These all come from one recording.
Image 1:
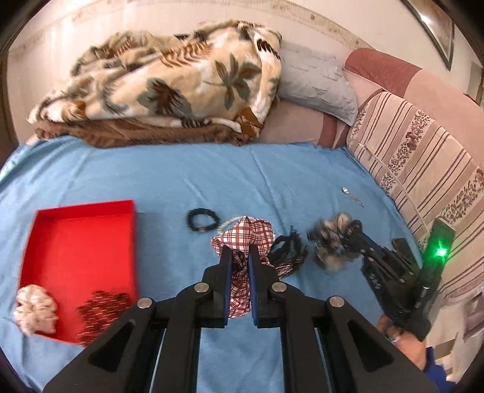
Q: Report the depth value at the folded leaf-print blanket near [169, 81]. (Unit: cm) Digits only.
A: 36.0
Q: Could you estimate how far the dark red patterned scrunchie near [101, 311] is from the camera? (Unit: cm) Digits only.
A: 14.1
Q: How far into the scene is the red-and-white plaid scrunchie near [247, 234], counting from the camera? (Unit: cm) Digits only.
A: 11.6
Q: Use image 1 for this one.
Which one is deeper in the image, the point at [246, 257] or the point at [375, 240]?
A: point at [375, 240]
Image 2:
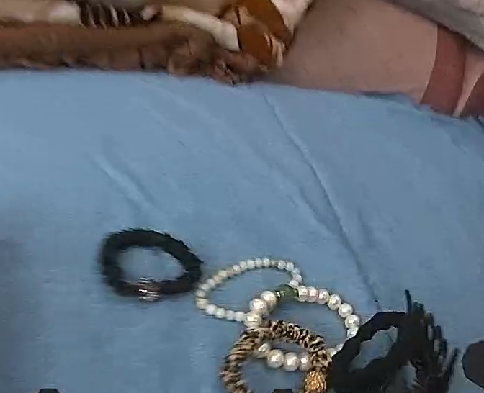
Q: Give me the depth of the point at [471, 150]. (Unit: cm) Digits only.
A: 57.1
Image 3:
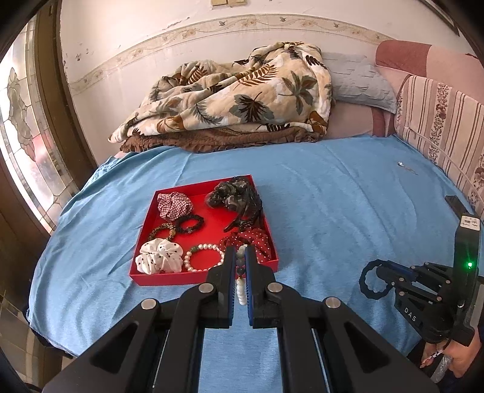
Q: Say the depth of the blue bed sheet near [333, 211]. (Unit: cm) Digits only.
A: 35.4
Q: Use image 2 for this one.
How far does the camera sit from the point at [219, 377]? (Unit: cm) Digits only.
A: 20.9
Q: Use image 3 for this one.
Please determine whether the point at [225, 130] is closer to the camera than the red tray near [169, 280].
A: nope
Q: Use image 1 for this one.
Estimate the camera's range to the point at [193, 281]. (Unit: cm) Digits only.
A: 24.9
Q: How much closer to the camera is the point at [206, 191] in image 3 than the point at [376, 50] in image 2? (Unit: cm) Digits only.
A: 13.8
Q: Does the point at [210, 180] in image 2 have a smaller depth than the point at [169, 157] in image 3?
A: yep
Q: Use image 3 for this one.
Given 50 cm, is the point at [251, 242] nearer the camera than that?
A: yep
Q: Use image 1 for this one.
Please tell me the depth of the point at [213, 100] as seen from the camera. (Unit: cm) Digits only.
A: 42.2
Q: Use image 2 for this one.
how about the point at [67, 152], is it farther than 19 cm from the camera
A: yep
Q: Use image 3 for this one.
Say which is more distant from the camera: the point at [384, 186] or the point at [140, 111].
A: point at [140, 111]
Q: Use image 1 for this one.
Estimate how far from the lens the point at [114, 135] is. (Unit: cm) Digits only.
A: 41.8
